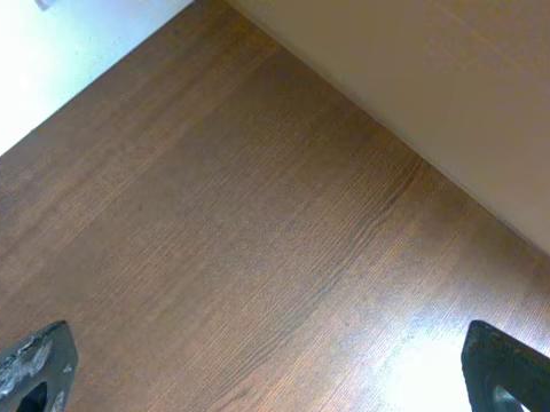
Estimate how far the spot at pixel [378, 179] lies from the spot at pixel [268, 276] in the physical scene. Give it in inches. Answer in a sentence.
The real-world distance between the spot at pixel [268, 276] and the spot at pixel [378, 179] is approximately 7.7 inches.
camera to the spot at pixel [236, 240] distance pls
Give it in inches. Answer in a sentence.
The distance between the camera and the spot at pixel [236, 240] comes out to 18.1 inches.
What's the length of the vector from the spot at pixel [236, 240] to the spot at pixel [337, 96] in inches? Answer in a sentence.
The segment joining the spot at pixel [236, 240] and the spot at pixel [337, 96] has a length of 9.9 inches.
camera to the spot at pixel [368, 250] distance pls
Give it in inches. Answer in a sentence.
The distance between the camera and the spot at pixel [368, 250] comes out to 18.5 inches.
what is distance of the spot at pixel [337, 96] to the camera
Give it in inches. Answer in a sentence.
The distance between the lens and the spot at pixel [337, 96] is 20.8 inches.
depth of the spot at pixel [268, 276]
Give it in inches. Answer in a sentence.
Seen from the camera, the spot at pixel [268, 276] lies at a depth of 17.8 inches.
In this picture, how far from the camera is the spot at pixel [545, 163] in inches? Answer in a sentence.
In this image, the depth of the spot at pixel [545, 163] is roughly 15.0 inches.
